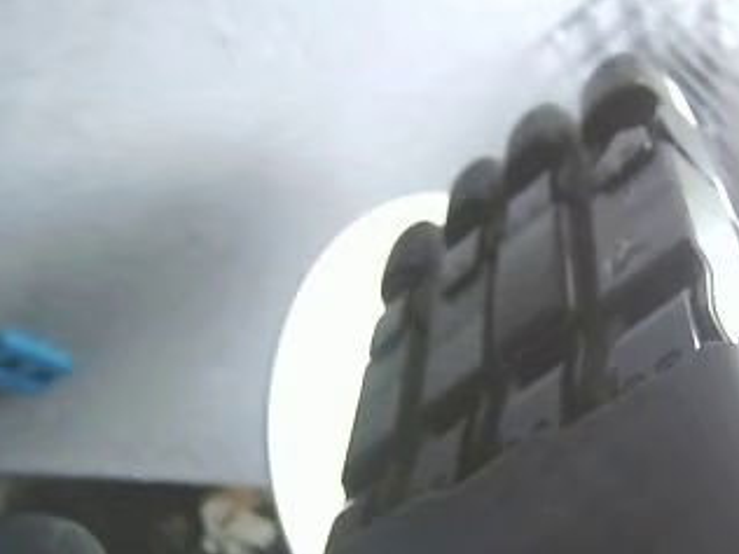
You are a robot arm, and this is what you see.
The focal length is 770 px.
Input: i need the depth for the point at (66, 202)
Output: 30.7 cm.
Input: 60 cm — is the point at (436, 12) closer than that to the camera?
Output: Yep.
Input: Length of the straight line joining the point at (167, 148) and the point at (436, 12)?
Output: 12.1 cm.
